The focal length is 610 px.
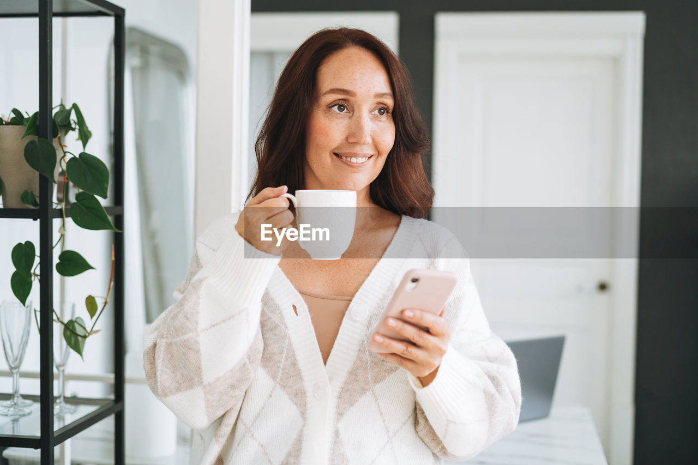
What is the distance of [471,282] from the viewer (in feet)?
3.65

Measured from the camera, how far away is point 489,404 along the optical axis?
98 centimetres

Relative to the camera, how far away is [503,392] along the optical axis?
100cm

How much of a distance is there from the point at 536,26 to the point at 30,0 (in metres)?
2.58

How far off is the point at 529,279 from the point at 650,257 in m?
0.62

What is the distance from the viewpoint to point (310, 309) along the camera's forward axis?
106cm

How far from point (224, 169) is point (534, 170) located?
2349 mm

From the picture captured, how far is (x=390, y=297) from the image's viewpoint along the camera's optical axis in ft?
3.46

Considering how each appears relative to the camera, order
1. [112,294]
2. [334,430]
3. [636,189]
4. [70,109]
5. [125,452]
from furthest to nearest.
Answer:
[636,189] → [112,294] → [125,452] → [70,109] → [334,430]

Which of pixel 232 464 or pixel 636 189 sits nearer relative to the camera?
pixel 232 464

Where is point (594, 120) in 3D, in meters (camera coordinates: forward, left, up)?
(3.28, -1.32, 0.60)

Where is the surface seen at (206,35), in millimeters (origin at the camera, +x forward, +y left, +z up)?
(1347, 313, 435)

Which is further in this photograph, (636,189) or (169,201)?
(636,189)

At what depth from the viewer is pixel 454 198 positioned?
10.9ft

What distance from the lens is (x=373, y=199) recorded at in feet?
4.05

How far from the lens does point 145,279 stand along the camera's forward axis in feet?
6.07

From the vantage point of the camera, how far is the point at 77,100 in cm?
158

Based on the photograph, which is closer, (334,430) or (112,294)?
(334,430)

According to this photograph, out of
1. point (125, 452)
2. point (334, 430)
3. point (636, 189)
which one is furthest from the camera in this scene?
point (636, 189)

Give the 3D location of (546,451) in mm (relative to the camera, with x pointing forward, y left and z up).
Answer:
(1318, -425, -472)

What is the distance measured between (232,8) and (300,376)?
82 cm

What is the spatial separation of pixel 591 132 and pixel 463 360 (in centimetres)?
268

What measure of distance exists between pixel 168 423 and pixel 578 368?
8.16 ft
